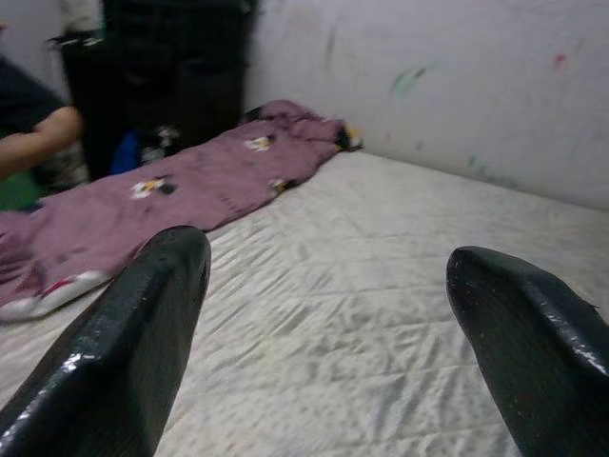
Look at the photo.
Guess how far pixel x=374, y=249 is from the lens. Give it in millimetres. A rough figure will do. 847
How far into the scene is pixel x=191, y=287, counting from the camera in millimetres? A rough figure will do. 88
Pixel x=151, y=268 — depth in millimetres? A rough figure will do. 74
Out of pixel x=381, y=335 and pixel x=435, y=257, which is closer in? pixel x=381, y=335
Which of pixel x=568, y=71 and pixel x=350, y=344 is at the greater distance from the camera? pixel x=568, y=71
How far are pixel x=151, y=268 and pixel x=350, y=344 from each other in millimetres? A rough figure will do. 565
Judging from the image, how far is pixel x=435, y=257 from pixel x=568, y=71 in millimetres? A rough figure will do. 702
